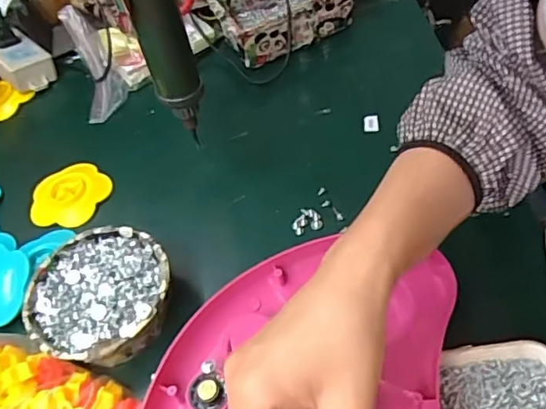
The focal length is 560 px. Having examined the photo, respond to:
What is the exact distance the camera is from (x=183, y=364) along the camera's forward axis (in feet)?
1.283

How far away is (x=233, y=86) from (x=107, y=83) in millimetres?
149

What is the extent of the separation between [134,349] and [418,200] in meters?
0.255

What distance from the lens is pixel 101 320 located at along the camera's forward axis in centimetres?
44.1

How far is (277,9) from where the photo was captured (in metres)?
0.702

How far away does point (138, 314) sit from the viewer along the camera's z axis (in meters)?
0.428

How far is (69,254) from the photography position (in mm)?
472

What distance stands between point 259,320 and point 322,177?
0.166m

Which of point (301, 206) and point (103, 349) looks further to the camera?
point (301, 206)

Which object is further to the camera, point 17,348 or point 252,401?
point 17,348

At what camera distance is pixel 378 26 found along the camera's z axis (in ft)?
2.209

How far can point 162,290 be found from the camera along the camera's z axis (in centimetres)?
43.3

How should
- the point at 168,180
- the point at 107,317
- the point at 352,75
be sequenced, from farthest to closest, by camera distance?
1. the point at 352,75
2. the point at 168,180
3. the point at 107,317

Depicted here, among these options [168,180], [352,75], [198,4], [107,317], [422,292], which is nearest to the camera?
[422,292]

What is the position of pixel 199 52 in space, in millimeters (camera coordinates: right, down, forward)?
(-88, -183, 677)

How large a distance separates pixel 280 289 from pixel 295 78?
0.283 m

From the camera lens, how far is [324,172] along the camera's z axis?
0.531 m

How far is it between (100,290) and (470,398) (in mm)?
289

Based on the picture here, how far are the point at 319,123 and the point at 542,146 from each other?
255mm

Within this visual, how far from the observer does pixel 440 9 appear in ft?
2.198

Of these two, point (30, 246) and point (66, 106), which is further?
point (66, 106)

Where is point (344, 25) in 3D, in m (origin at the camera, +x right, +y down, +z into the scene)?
(0.085, -0.211, 0.662)

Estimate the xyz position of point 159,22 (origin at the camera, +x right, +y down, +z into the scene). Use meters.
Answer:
(-0.087, -0.140, 0.432)
